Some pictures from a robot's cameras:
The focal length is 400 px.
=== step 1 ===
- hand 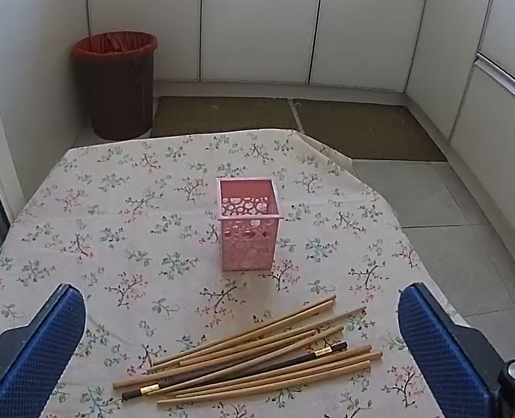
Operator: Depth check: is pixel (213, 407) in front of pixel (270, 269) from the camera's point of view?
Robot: Yes
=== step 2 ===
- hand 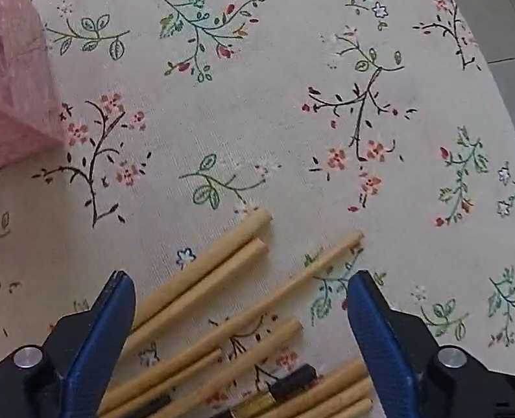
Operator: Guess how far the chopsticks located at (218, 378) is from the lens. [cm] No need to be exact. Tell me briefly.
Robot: About 17 centimeters.
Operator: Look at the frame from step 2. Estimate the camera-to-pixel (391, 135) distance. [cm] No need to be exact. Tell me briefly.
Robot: Maybe 19 centimeters.
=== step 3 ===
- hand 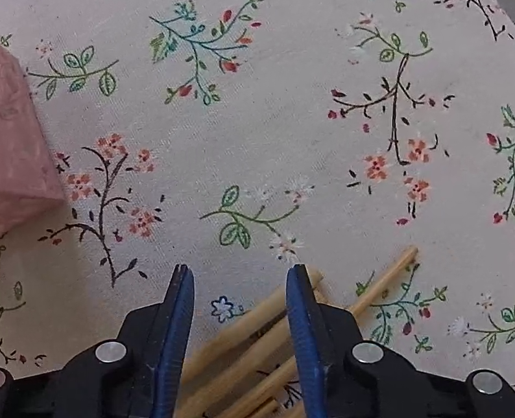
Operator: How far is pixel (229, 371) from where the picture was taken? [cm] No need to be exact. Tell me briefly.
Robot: About 14 centimeters from the camera.
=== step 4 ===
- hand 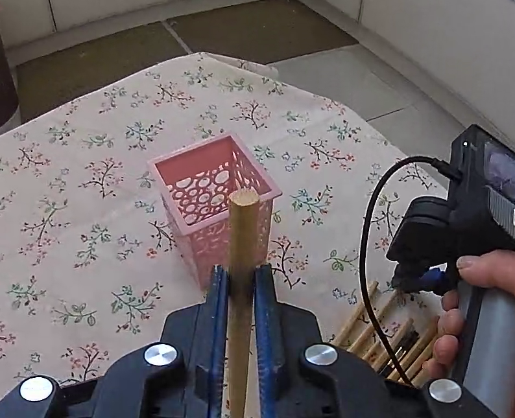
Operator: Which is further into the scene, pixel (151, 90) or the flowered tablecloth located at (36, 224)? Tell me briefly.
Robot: Pixel (151, 90), I'd say.
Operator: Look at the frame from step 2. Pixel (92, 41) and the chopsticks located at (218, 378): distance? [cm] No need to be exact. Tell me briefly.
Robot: I'd say 17 centimeters.
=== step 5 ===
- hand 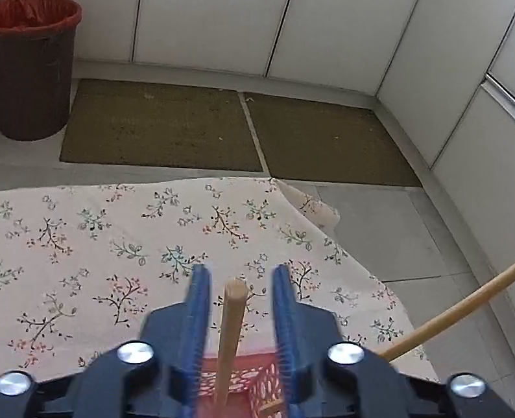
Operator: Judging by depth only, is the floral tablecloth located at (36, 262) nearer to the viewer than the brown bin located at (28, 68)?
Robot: Yes
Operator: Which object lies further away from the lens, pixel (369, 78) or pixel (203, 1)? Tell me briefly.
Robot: Pixel (369, 78), I'd say.
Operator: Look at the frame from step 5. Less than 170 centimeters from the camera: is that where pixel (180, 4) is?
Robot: Yes
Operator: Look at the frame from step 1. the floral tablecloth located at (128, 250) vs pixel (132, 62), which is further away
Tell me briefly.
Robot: That would be pixel (132, 62).
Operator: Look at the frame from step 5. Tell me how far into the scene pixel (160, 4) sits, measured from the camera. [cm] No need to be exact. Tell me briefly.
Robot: That's 94 centimeters.
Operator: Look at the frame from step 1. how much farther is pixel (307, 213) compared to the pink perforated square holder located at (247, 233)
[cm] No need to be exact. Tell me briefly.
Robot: About 14 centimeters.
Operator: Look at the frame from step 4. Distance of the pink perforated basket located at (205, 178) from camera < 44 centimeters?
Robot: Yes
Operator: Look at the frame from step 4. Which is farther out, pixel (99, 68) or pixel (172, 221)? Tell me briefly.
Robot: Pixel (99, 68) is farther.
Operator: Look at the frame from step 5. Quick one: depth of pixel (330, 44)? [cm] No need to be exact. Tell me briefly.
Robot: The camera is 113 centimeters from pixel (330, 44).
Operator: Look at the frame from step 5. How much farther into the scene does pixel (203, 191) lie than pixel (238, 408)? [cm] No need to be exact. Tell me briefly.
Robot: 19 centimeters more distance.
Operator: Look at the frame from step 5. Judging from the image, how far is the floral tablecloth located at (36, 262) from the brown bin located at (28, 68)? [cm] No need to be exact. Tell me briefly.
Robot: My estimate is 55 centimeters.
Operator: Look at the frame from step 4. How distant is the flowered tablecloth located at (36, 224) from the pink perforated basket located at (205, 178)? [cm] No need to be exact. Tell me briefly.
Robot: My estimate is 20 centimeters.
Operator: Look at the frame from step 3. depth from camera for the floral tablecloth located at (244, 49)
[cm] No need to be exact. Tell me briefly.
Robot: Maybe 15 centimeters.
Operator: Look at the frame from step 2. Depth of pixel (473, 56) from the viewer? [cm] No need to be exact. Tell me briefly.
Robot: 20 centimeters or so.
